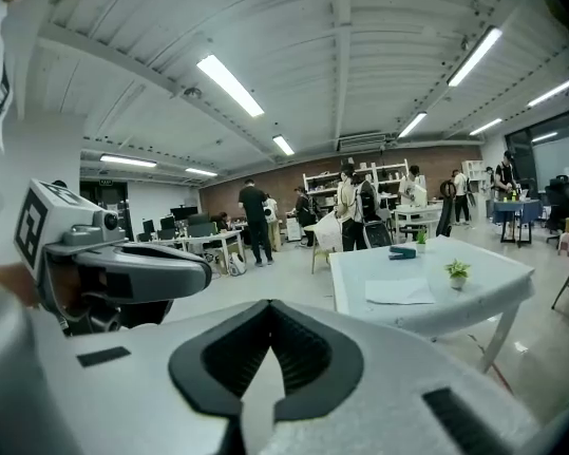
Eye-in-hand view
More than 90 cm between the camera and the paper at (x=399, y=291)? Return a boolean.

False

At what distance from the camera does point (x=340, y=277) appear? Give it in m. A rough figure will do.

Point (x=340, y=277) sits about 0.63 m away.

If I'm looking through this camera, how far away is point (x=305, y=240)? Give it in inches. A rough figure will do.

Depth: 188 in.

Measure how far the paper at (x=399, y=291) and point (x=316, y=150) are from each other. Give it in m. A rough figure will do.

I'd say 5.26 m.

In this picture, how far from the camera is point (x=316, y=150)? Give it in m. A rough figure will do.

I'd say 4.89 m.

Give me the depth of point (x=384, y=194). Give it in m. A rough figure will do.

Around 4.33 m.

